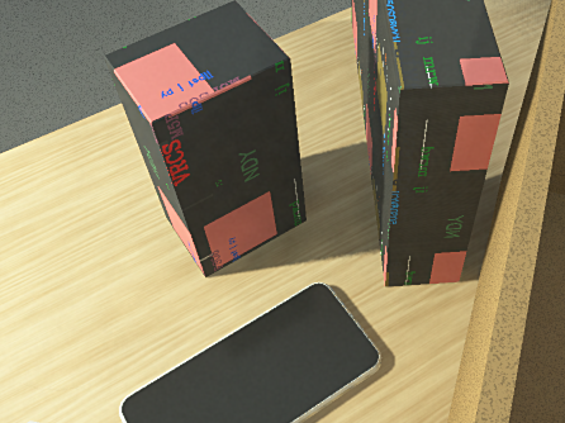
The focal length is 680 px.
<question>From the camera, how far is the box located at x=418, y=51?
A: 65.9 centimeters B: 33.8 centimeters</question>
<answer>B</answer>
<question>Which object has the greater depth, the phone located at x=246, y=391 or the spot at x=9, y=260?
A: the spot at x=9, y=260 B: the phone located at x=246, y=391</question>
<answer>A</answer>
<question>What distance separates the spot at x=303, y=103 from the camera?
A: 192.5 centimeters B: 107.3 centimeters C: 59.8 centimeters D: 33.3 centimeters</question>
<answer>C</answer>
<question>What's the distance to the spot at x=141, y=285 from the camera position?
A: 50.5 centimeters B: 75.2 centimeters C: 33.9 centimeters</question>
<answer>A</answer>
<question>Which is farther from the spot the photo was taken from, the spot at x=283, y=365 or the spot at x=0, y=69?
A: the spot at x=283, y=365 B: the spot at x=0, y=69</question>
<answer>B</answer>
